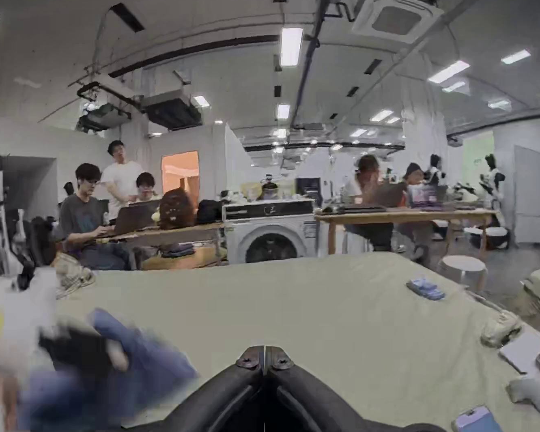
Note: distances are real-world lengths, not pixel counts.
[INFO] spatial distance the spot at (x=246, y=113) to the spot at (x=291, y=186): 2.98m
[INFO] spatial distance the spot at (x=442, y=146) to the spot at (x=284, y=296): 7.00m
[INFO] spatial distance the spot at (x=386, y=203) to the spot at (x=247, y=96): 6.81m
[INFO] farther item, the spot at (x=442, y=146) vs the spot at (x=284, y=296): the spot at (x=442, y=146)
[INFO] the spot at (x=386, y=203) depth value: 1.80m
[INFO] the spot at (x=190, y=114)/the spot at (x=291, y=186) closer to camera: the spot at (x=190, y=114)
